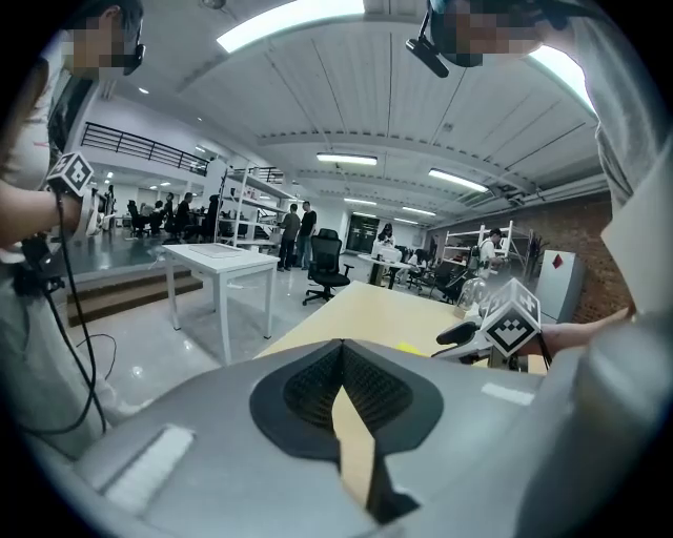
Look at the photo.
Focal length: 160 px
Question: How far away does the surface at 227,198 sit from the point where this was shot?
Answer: Measured from the camera, the surface at 227,198 is 2.4 m away.

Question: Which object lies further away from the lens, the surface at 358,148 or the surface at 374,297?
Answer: When the surface at 358,148 and the surface at 374,297 are compared by camera distance, the farther is the surface at 358,148.

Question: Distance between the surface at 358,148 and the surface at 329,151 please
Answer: Taking depth into account, the surface at 358,148 and the surface at 329,151 are 0.6 m apart.

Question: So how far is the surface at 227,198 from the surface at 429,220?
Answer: The distance from the surface at 227,198 to the surface at 429,220 is 5.5 m.

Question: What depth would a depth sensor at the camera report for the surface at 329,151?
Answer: The distance from the camera to the surface at 329,151 is 3.0 m.

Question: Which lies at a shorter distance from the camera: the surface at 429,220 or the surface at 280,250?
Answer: Depth-wise, of the surface at 429,220 and the surface at 280,250, the nearer is the surface at 280,250.

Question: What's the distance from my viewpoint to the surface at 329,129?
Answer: The distance between the camera and the surface at 329,129 comes out to 2.2 m.

